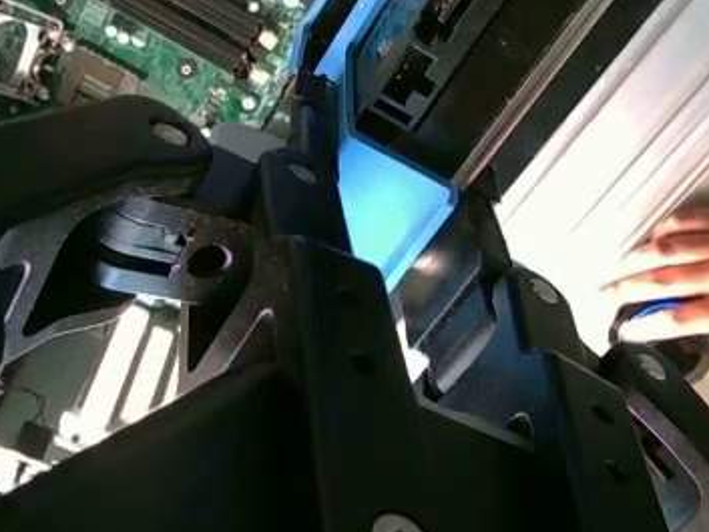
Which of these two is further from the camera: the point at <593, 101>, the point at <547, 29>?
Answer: The point at <593, 101>.
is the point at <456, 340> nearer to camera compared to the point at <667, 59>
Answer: Yes.
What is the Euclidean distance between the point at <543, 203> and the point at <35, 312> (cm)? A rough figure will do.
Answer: Approximately 43 cm.
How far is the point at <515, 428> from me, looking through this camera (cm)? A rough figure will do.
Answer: Approximately 10 cm.
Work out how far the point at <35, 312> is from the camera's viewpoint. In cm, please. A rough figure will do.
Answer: Approximately 10 cm.
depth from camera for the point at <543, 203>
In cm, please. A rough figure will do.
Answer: Approximately 49 cm.
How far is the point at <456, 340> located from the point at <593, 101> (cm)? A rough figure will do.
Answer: Approximately 36 cm.
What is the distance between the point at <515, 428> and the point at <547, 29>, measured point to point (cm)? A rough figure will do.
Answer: Approximately 8 cm.
